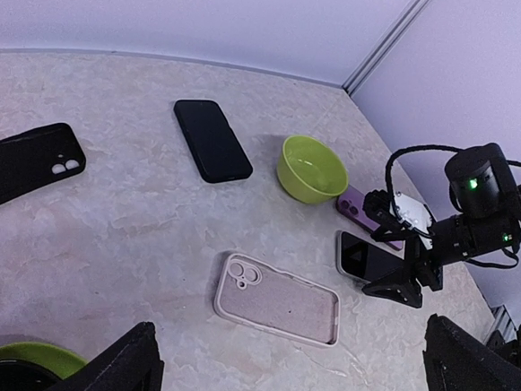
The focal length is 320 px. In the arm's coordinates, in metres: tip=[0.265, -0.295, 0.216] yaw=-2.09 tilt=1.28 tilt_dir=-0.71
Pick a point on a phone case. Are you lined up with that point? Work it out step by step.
Phone case: pixel (260, 296)
Going straight down, the gripper lands at: (168, 389)
Gap right in the picture ≈ 0.085 m
Gap up in the picture ≈ 0.114 m
Picture right, in the arm's axes = (cos(yaw), sin(yaw)) = (cos(-2.09), sin(-2.09)) = (-0.496, -0.868)
Picture up, in the arm's axes = (-sin(yaw), cos(yaw)) = (0.868, -0.496)
Move = gap right · picture right + gap up · picture up = 0.085 · (-0.496, -0.868) + 0.114 · (0.868, -0.496) = (0.057, -0.130) m
Goal = tip + move = (0.265, -0.295) + (0.057, -0.130) = (0.322, -0.425) m
Distance to move = √(0.057² + (-0.130)²) = 0.142 m
Lined up (within 0.02 m)? 0.142 ≥ 0.02, so no
